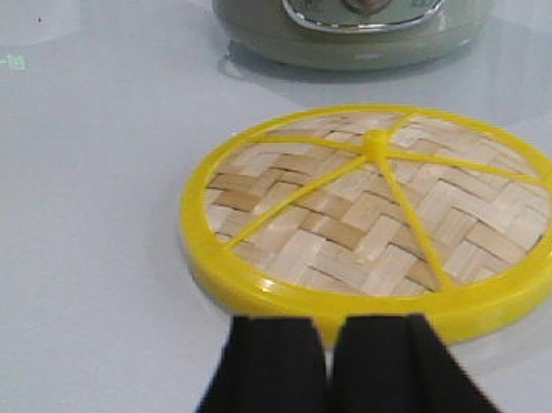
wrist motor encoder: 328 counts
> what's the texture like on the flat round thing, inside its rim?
it has a basket-weave pattern of flat tan and light brown strips.
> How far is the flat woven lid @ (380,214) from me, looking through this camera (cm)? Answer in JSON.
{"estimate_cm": 38}
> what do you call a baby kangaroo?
a joey
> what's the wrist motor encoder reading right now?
the wrist motor encoder reads 328 counts.
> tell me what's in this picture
a round woven lid with a yellow rim is lying on a pale table in front of a dark gripper, with part of a grey-green object behind it.
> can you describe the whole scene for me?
a pale, smooth tabletop fills most of the view, with a round woven lid trimmed in yellow lying on it. behind it is the lower part of a rounded grey-green object with a shiny silver trim. the dark tips of the gripper poke in from the bottom edge.
